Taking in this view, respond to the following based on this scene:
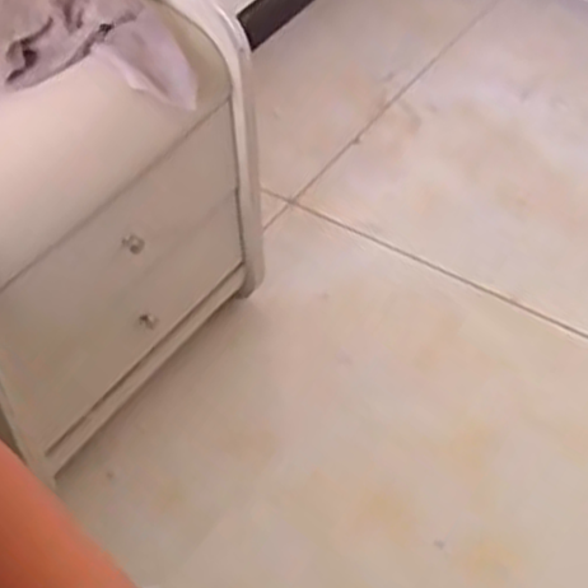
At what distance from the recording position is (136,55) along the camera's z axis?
0.98 meters

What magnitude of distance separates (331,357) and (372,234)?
8.88 inches

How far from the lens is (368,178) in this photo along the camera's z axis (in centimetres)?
150.0

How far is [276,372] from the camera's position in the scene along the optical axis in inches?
50.94

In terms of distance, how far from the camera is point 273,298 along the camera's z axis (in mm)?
1377

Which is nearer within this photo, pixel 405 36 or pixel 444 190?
pixel 444 190

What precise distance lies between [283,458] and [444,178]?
62.1 cm

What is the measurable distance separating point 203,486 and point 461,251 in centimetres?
56.7

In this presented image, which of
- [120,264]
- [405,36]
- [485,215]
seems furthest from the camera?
[405,36]

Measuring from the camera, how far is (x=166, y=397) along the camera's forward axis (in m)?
1.26

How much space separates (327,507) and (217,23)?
0.57 m

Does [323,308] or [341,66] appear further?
[341,66]

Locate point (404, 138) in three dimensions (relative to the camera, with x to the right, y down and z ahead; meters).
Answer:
(0.179, -0.253, 1.538)

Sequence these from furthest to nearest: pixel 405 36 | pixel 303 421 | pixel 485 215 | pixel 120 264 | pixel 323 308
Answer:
pixel 405 36, pixel 485 215, pixel 323 308, pixel 303 421, pixel 120 264

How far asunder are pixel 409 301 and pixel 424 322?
0.04m

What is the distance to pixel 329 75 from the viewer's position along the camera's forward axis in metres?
1.61

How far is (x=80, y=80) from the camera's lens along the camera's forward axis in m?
0.95

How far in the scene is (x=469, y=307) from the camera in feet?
4.49

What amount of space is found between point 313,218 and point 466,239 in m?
0.24

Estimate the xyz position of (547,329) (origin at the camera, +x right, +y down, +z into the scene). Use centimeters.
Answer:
(35.8, 4.9, 132.7)

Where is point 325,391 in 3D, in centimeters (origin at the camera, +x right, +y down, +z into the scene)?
(4.3, 13.3, 127.9)

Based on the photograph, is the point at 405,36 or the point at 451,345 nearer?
the point at 451,345

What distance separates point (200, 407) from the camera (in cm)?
125.0
